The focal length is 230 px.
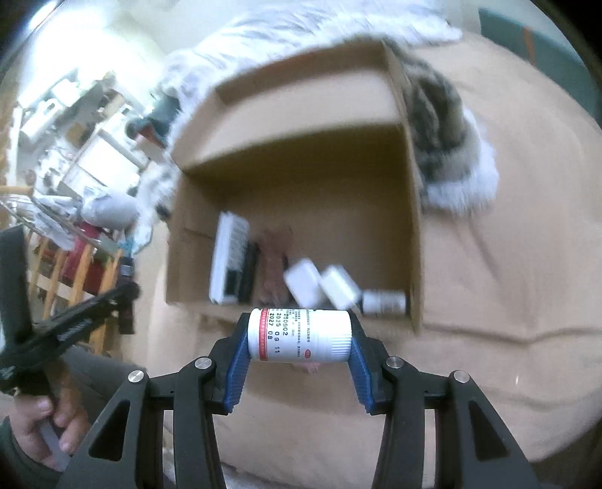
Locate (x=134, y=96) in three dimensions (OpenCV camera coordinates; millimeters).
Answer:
(-2023, -2013, 1747)

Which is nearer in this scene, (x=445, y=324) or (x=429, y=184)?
(x=445, y=324)

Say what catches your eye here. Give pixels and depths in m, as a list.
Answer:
- white bottle [300,334]: 0.097 m

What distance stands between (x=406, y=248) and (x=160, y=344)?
1.333 ft

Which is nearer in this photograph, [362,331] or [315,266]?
[362,331]

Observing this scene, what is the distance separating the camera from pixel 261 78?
27.5cm

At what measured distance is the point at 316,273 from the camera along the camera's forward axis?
25.7cm

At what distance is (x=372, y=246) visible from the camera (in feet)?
0.823

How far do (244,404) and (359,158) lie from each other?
0.317 m

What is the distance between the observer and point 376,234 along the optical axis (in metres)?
0.251

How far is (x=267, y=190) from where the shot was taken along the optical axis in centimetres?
31.7

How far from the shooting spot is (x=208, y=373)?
70mm

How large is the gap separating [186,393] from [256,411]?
22.3cm

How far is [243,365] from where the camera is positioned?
0.087m

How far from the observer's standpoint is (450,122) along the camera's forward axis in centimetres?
20.6

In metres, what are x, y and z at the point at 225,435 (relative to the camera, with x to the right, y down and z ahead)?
(-0.097, 0.228, 0.229)

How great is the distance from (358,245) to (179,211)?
0.715 feet

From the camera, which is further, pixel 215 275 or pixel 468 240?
pixel 215 275
